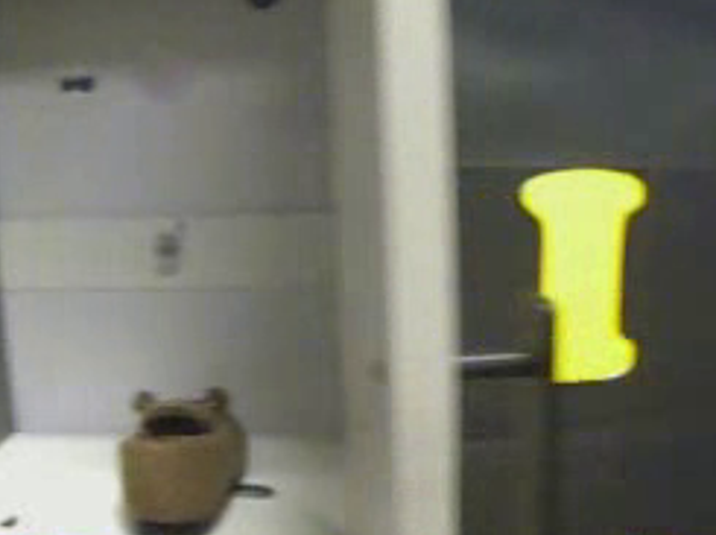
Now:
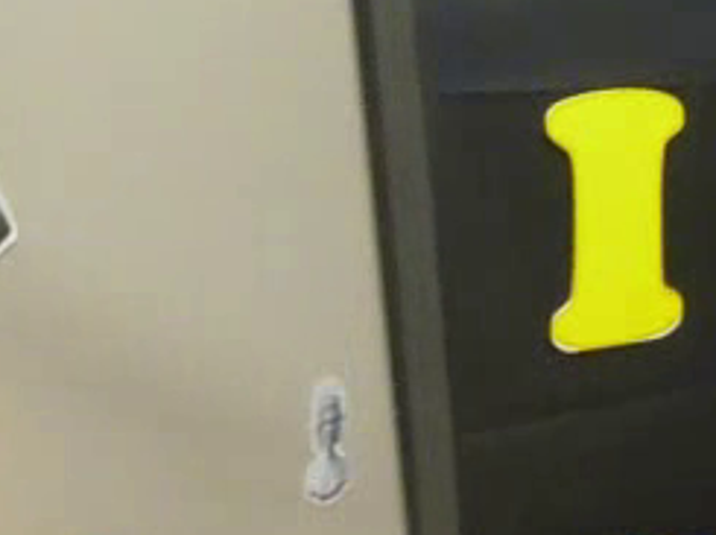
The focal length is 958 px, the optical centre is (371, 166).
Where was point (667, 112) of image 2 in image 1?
[630, 190]
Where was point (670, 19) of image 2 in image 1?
[639, 111]
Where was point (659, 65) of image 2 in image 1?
[625, 150]
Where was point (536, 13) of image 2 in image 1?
[519, 103]
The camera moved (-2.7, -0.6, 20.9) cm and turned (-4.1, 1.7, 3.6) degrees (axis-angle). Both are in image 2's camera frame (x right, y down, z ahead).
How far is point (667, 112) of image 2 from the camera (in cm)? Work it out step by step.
Match in image 1: (630, 190)
Lens distortion: too large to triangulate
Depth by eye ≈ 101.3 cm
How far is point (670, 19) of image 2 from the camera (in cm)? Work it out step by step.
Match in image 1: (639, 111)
Lens distortion: too large to triangulate
Depth by eye ≈ 100.7 cm
